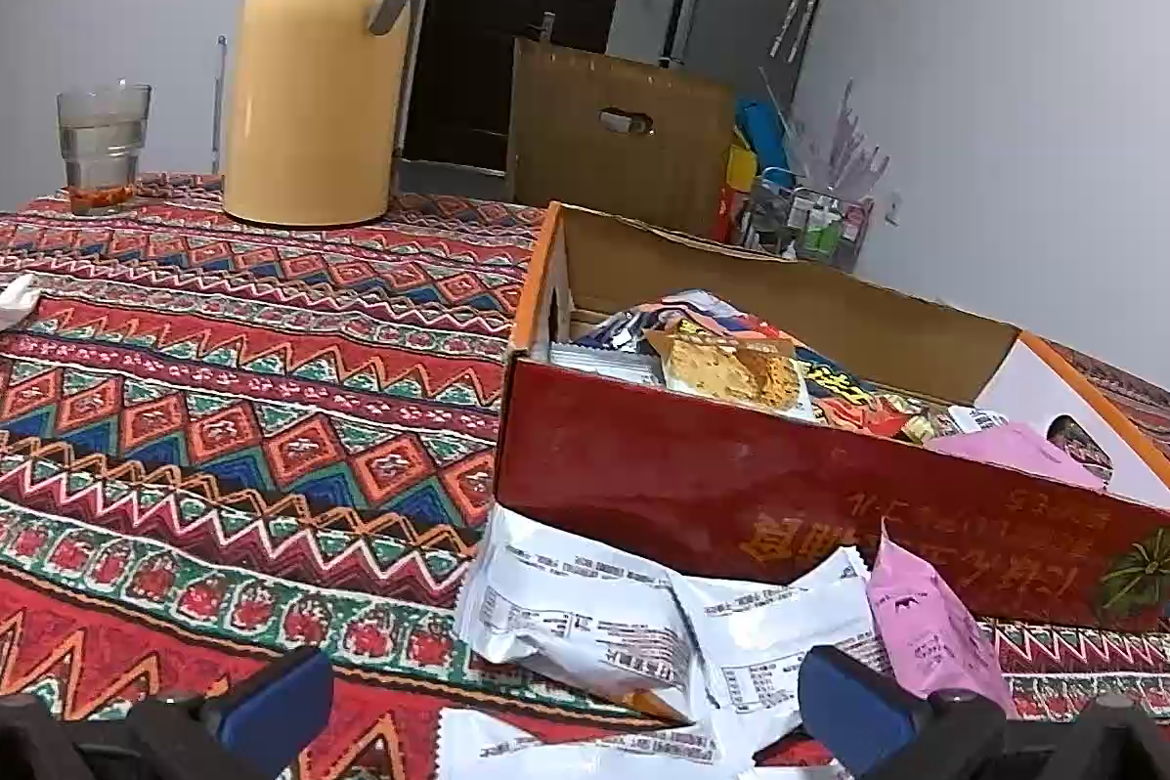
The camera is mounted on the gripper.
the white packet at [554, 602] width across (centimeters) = 7
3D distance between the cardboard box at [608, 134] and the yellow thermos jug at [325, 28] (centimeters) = 73
